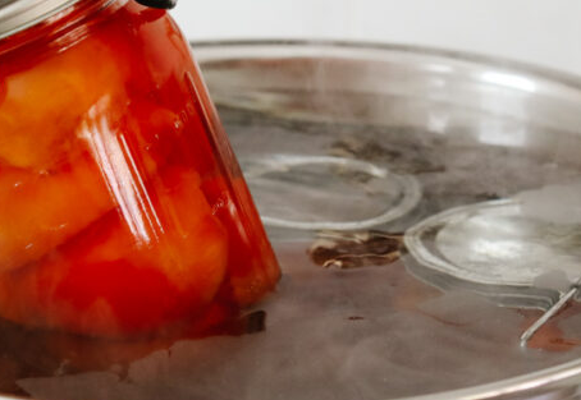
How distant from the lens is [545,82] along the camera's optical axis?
0.58 m

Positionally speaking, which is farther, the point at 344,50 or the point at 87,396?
the point at 344,50

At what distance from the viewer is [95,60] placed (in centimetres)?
39

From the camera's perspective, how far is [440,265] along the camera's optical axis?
1.52 feet

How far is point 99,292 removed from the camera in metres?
0.40

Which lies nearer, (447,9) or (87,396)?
(87,396)

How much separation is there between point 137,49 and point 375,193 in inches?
6.3

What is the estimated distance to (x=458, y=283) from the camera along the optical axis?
1.48 ft

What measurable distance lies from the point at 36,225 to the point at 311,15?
1.22 feet

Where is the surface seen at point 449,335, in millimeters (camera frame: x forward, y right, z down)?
(411, 51, 43)

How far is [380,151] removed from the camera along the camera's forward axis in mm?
575

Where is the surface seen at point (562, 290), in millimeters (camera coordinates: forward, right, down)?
(442, 93, 31)

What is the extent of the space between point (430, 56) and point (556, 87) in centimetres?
6

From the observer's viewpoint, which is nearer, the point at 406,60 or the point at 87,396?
the point at 87,396

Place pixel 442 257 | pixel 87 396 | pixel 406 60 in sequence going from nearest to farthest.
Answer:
pixel 87 396 < pixel 442 257 < pixel 406 60

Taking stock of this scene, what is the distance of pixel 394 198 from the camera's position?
526 mm

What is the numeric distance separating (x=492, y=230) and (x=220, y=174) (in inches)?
4.9

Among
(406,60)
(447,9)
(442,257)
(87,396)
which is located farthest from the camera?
(447,9)

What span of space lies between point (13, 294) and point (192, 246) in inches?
2.4

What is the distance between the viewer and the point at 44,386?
381 mm

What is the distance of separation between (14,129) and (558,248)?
21cm

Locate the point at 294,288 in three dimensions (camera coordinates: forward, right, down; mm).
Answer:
(447, 2, 31)

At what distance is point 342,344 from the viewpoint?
405mm
